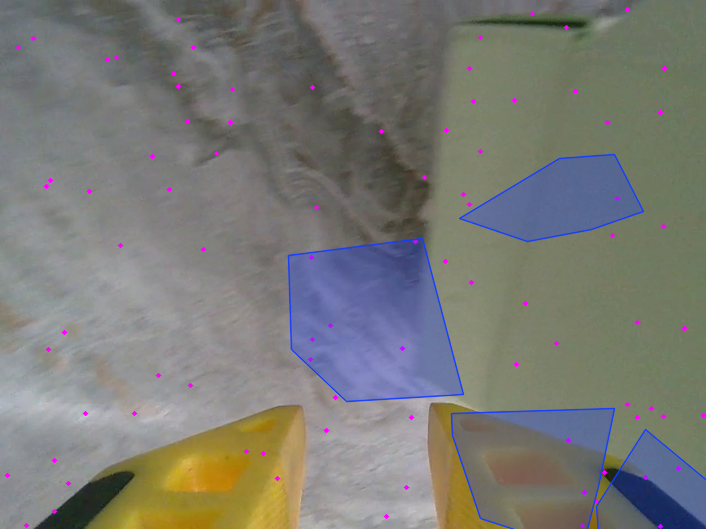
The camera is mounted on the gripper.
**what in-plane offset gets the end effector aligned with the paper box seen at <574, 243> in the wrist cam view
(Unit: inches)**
2.4 inches to the right and 0.9 inches up.

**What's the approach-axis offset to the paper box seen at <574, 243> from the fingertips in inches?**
~1.8 inches.

